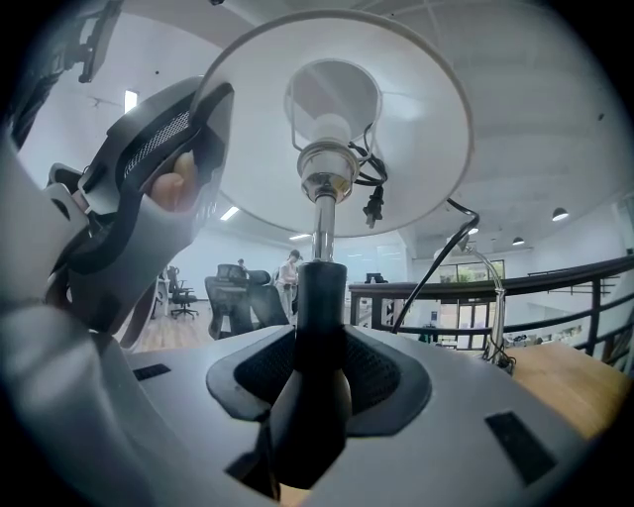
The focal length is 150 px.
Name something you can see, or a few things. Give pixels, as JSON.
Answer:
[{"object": "chrome rod", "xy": [322, 233]}, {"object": "black plug", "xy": [372, 206]}]

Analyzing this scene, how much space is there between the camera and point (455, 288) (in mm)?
549

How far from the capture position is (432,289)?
2.026ft

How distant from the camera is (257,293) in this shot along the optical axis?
3.788 feet

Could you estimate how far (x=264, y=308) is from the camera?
1130mm

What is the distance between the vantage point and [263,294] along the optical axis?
123.6 centimetres

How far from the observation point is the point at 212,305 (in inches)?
49.36

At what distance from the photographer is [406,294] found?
700 millimetres

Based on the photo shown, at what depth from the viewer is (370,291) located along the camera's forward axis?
82.4 cm
